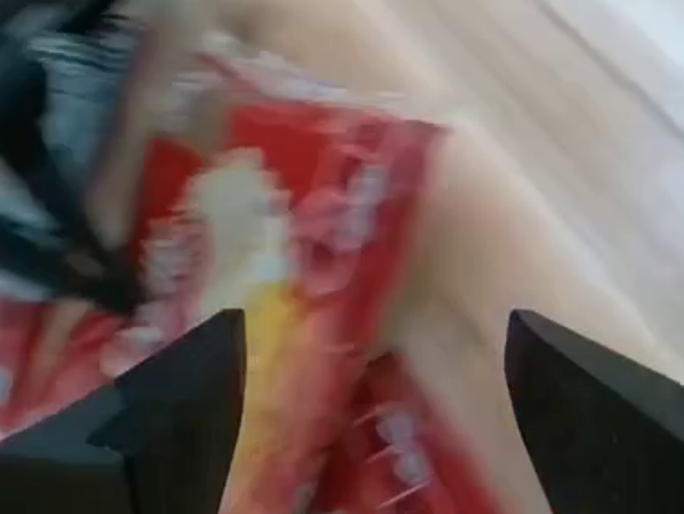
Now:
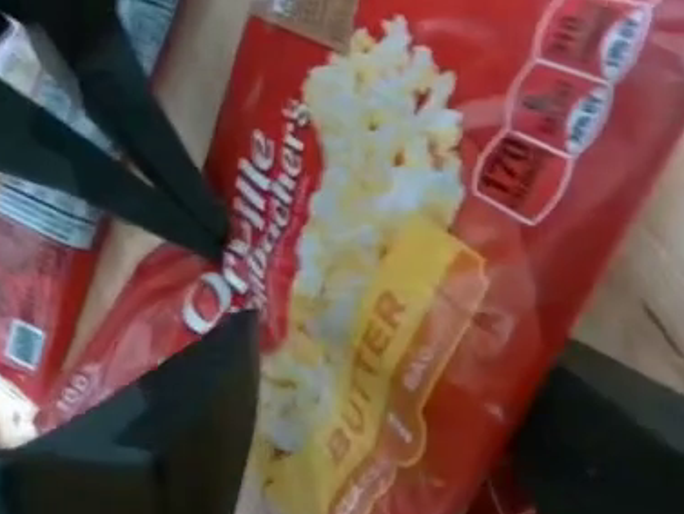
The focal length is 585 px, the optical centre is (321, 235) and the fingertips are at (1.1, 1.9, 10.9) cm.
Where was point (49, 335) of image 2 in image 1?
[8, 381]
